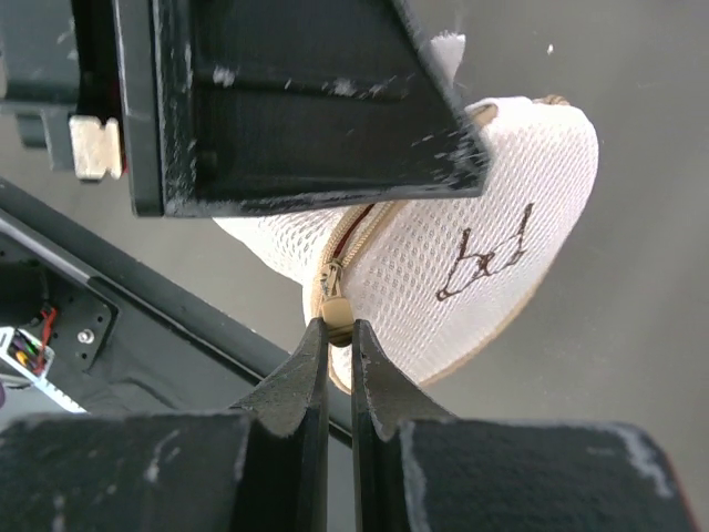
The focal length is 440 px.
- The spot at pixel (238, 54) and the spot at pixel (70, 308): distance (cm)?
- about 43.1 centimeters
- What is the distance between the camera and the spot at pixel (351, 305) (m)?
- about 0.144 meters
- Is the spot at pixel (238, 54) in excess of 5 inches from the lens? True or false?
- false
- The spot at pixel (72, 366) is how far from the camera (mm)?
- about 419 millimeters
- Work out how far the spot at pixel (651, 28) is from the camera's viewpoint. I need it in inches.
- about 11.8 inches
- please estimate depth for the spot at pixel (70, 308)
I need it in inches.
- about 16.4 inches
